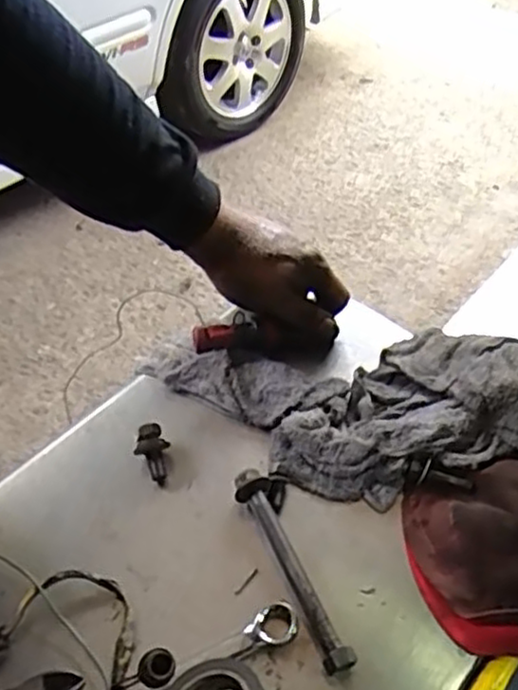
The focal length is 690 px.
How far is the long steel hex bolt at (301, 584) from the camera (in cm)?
42.9
